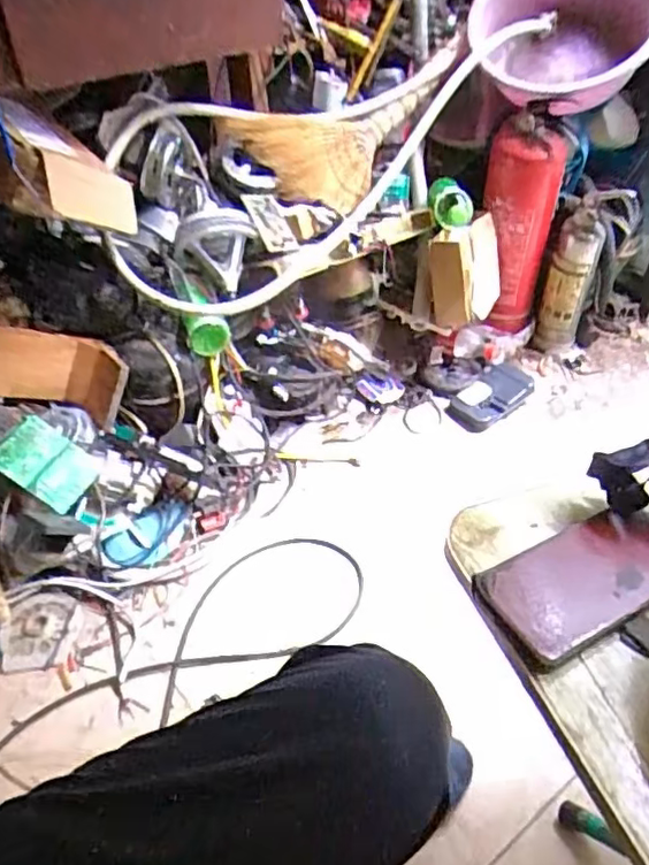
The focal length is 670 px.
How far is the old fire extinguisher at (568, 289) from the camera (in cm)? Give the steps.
Opposite edges: (588, 209), (544, 354)
Real span ≈ 31.2 cm
Span in pixels = √((588 - 544)² + (354 - 209)²) = 152 px
Depth = focal length · real span / span in pixels = 670 · 31.2 / 152 = 137.5 cm
